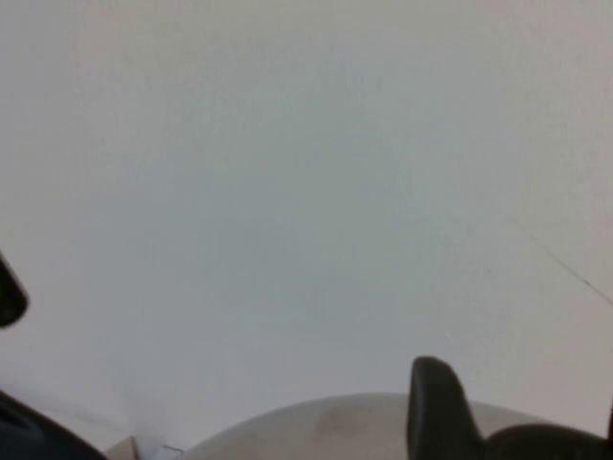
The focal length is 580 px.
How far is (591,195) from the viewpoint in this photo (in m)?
0.359

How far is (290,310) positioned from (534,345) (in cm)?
21.2

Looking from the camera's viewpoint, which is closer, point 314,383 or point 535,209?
point 535,209

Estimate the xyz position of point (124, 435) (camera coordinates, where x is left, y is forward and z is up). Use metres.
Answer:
(0.236, 0.757, -0.267)

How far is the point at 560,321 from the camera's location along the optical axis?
39.1 cm

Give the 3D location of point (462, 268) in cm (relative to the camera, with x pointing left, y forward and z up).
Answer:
(-11.2, 42.0, -2.8)

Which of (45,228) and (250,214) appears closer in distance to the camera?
(250,214)

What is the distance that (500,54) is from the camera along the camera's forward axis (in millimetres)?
366

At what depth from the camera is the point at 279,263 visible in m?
0.517

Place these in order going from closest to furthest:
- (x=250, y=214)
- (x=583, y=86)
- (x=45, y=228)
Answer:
(x=583, y=86) < (x=250, y=214) < (x=45, y=228)

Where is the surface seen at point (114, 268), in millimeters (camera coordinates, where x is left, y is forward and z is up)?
(214, 649, -42)

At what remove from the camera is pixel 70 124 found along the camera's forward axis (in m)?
0.605

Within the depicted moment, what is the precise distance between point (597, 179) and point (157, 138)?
0.368 m

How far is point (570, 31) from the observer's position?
340mm

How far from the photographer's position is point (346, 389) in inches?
20.54

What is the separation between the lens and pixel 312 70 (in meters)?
0.441

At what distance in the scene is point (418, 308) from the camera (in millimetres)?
451

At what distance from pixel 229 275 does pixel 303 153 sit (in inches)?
6.18

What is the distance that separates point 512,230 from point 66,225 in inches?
19.53

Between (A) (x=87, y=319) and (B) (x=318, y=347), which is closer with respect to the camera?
(B) (x=318, y=347)

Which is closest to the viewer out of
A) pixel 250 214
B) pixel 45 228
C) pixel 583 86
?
pixel 583 86

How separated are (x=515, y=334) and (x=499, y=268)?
0.161 ft

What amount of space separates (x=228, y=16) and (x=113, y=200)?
0.794 feet
